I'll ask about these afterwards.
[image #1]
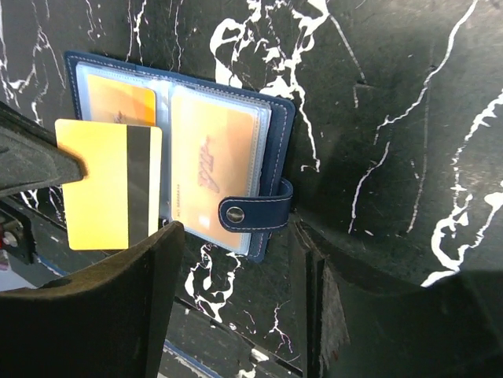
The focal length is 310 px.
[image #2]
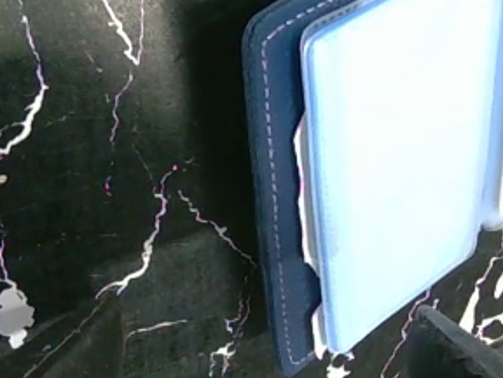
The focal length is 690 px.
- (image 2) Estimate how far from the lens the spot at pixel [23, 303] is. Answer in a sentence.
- Seen from the camera, the spot at pixel [23, 303] lies at a depth of 148 mm.
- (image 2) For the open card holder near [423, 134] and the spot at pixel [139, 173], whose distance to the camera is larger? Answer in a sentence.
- Depth comparison of the open card holder near [423, 134] and the spot at pixel [139, 173]: the farther is the open card holder near [423, 134].
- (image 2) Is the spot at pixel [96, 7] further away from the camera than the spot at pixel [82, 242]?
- No
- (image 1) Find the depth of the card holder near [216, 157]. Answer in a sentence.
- In camera coordinates, the card holder near [216, 157] has a depth of 176 mm.
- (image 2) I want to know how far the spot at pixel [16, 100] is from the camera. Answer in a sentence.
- Relative to the camera, the spot at pixel [16, 100] sits at a depth of 126 mm.
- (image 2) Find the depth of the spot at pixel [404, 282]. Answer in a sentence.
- The spot at pixel [404, 282] appears at a camera distance of 188 mm.
